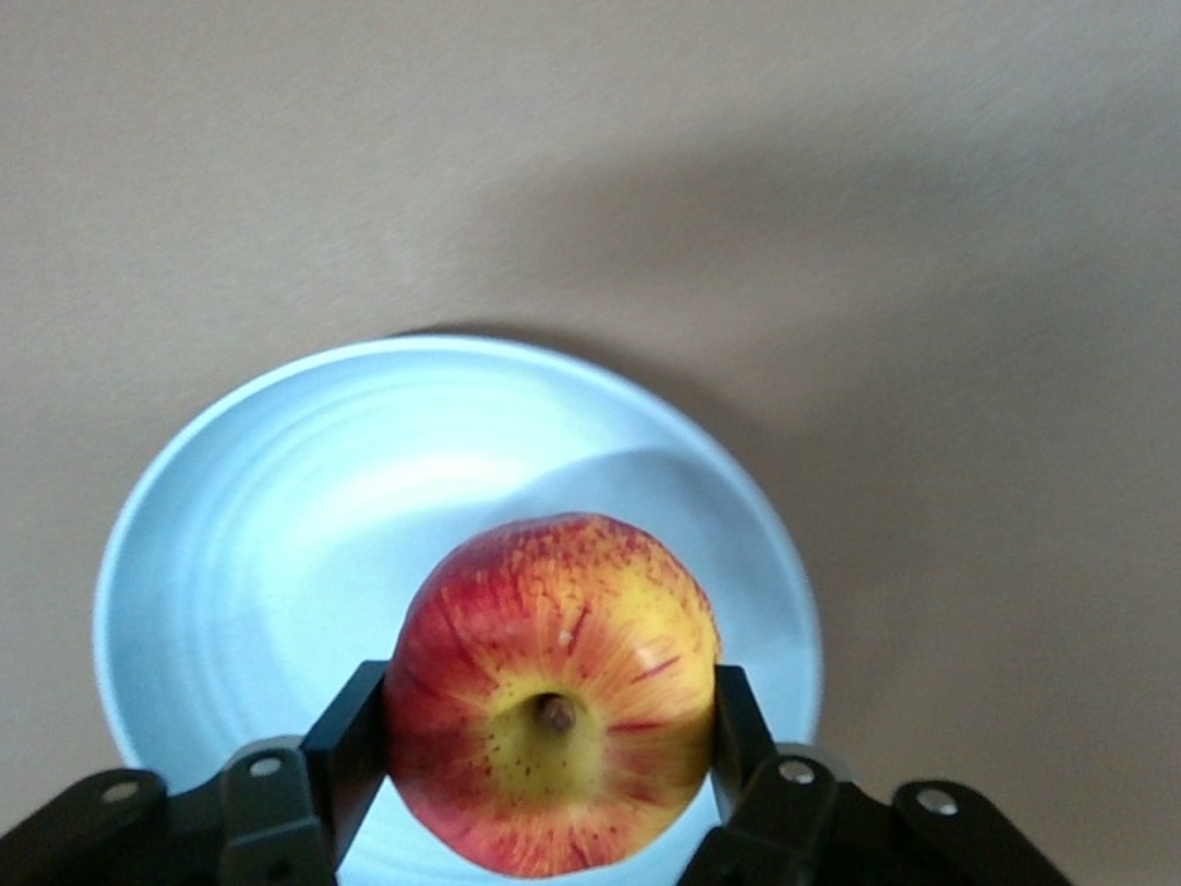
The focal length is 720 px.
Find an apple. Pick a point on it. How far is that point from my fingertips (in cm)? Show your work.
Where the fingertips would meet: at (551, 721), depth ≈ 16.4 cm
Apple: at (554, 687), depth ≈ 12.9 cm
Forward = object depth - fingertip depth = 12.9 - 16.4 = -3.5 cm
Right of the fingertips ≈ 0.3 cm
Down from the fingertips ≈ -2.0 cm
Total distance = √(forward² + right² + down²) = √((-3.5)² + 0.3² + (-2.0)²) = 4.0 cm
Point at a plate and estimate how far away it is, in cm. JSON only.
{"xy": [277, 536], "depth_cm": 20.7}
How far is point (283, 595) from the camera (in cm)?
21.3
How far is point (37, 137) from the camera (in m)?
0.184
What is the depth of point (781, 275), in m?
0.189
